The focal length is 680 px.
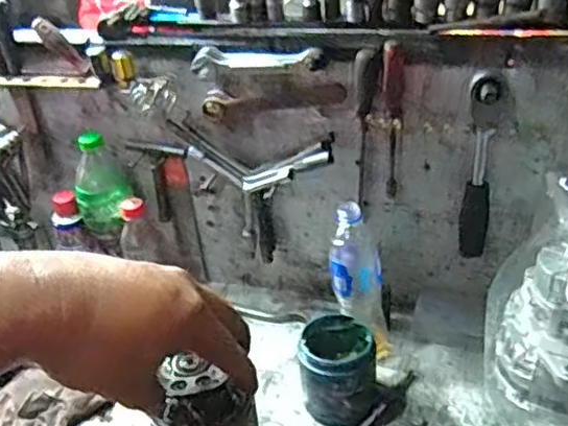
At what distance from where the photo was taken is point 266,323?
975mm

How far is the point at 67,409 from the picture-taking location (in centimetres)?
85.0

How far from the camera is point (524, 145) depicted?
31.61 inches

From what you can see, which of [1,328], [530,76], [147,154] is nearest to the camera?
[1,328]

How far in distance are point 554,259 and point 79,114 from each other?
26.28 inches

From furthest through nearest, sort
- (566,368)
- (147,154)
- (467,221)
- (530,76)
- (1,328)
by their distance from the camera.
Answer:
(147,154) > (467,221) > (530,76) > (566,368) > (1,328)

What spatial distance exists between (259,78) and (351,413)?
0.419 m

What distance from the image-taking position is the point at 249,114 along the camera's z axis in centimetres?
87.8

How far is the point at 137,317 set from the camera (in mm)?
375

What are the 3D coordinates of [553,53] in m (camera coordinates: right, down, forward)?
(0.289, -0.171, 0.741)

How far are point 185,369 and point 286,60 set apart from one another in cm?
46.1

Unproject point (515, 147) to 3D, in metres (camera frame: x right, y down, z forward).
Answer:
(0.270, -0.076, 0.806)

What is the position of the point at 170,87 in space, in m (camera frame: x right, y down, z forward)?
(-0.149, -0.165, 0.888)

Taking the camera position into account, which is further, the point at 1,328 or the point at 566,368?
the point at 566,368

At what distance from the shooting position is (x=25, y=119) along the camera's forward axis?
100.9cm

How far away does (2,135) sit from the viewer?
1.007m

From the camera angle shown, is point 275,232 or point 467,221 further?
point 275,232

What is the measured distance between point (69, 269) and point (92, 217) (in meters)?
0.627

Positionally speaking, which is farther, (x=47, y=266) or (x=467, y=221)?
(x=467, y=221)

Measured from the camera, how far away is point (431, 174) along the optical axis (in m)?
0.866

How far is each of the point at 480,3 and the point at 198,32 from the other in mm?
333

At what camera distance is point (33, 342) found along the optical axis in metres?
0.346

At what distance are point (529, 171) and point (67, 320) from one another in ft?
2.058
